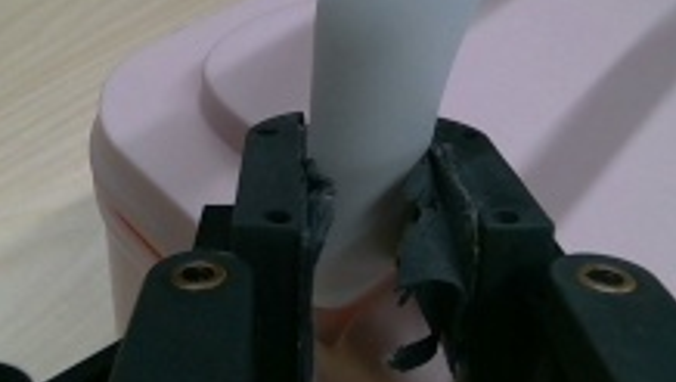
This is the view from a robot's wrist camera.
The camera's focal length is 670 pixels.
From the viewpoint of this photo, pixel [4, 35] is 13.0 inches away.
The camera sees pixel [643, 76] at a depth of 6.8 inches.
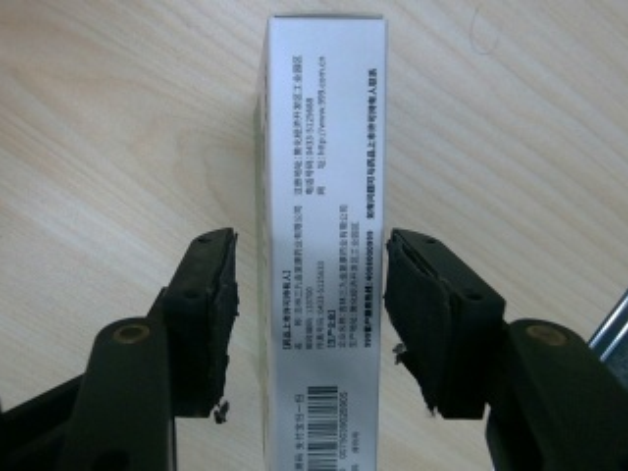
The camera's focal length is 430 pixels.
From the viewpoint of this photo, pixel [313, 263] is 3.6 inches away.
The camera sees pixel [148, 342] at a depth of 2.6 inches.
